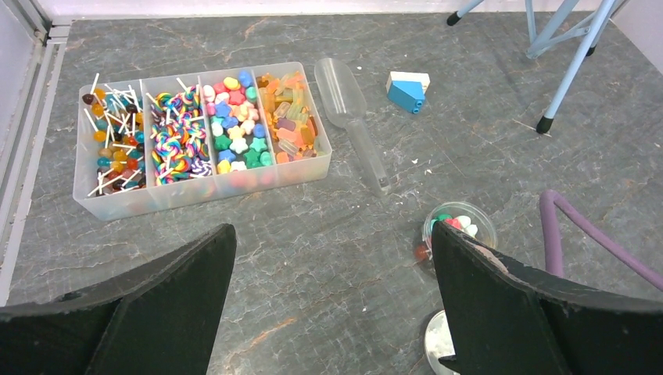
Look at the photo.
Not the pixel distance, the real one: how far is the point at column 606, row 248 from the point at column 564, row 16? roughly 374 millimeters
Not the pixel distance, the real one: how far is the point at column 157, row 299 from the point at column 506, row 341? roughly 89 millimeters
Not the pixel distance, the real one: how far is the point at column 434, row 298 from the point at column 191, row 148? roughly 346 millimeters
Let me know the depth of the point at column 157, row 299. roughly 85 millimeters
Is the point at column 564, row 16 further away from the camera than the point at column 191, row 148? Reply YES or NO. YES
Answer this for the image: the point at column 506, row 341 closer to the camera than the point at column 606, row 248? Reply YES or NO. YES
